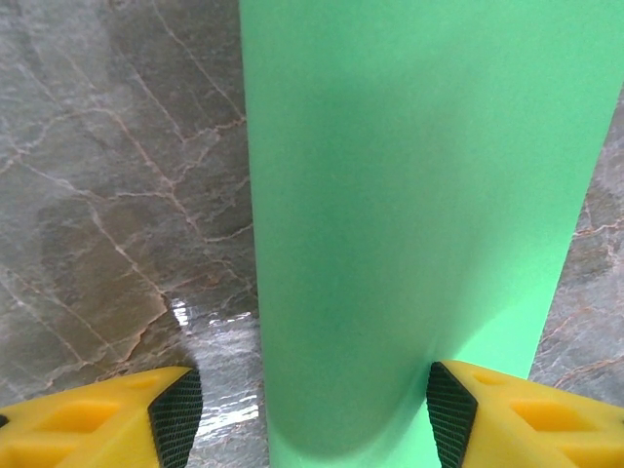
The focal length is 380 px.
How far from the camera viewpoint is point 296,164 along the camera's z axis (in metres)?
0.073

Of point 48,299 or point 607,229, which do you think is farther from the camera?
point 607,229

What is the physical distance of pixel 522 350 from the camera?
113 millimetres

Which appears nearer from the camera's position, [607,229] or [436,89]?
[436,89]

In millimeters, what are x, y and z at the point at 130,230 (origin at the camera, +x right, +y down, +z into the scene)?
(-34, -1, 73)

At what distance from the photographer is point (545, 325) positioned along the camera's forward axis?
4.47 inches

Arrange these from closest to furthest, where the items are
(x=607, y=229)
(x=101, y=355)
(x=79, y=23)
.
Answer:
(x=79, y=23)
(x=101, y=355)
(x=607, y=229)

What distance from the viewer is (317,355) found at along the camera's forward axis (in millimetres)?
91

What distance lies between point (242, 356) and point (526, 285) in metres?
0.077

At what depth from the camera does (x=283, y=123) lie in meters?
0.070

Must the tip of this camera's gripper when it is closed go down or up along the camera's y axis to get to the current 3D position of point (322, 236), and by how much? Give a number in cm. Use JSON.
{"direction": "up", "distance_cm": 3.4}

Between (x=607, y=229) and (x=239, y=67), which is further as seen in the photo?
(x=607, y=229)

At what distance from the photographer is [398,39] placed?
0.068m

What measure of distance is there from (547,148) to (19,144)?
0.105m

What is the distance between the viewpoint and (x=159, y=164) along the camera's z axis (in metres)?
0.069

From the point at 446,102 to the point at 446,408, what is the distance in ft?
0.207

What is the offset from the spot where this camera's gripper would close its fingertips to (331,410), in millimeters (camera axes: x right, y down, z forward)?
(5, 10, 4)

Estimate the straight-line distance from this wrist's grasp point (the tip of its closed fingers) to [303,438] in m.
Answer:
0.021

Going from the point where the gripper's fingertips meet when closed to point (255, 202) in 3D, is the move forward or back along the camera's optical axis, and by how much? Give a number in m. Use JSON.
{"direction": "back", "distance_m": 0.017}

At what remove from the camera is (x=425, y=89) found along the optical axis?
73 millimetres

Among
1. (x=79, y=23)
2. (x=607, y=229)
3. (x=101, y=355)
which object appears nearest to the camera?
(x=79, y=23)

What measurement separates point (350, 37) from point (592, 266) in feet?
0.312

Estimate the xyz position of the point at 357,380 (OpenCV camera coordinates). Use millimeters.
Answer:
(13, 37, 96)

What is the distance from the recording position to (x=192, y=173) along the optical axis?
72 mm

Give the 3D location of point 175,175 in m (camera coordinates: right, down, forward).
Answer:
(-0.025, -0.011, 0.071)

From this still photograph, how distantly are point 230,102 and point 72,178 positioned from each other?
0.031 metres

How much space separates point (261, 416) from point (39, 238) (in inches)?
2.68
